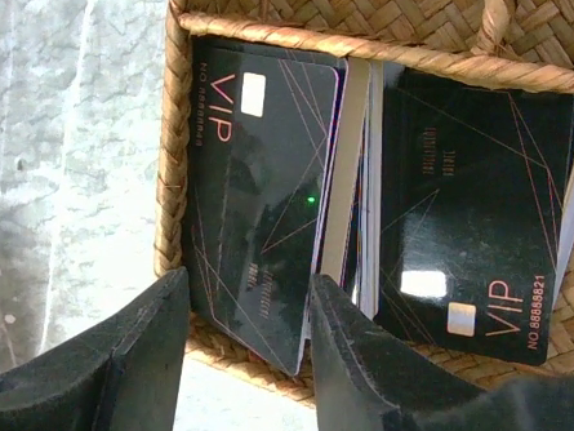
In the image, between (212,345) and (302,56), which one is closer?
(302,56)

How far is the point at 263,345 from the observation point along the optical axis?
6.75 inches

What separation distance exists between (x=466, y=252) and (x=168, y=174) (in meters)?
0.092

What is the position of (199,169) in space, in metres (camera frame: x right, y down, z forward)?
(-0.026, -0.014, 0.167)

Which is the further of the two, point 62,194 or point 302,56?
point 62,194

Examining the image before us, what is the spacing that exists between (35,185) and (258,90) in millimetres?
167

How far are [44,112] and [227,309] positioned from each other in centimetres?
14.6

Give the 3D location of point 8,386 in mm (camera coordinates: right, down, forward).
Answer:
(-37, 23, 73)

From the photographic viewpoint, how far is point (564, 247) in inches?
6.60

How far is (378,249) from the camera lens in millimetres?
169

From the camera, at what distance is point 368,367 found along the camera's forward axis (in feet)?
0.274

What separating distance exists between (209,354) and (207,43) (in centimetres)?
9.3

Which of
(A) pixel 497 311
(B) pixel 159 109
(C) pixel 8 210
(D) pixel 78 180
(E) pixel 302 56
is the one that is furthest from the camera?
(C) pixel 8 210

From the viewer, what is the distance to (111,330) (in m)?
0.099

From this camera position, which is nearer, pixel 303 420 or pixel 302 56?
pixel 302 56

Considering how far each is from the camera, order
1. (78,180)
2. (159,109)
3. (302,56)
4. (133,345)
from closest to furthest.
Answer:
(133,345) < (302,56) < (159,109) < (78,180)

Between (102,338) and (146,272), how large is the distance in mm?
165

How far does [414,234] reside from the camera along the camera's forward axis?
17.2 centimetres

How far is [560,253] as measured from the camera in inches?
6.54

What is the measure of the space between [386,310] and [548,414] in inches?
5.85

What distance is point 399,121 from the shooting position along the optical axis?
0.170 metres

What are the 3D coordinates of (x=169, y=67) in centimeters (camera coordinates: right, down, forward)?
(-3.2, -4.1, 15.2)

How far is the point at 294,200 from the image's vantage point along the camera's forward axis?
0.157m
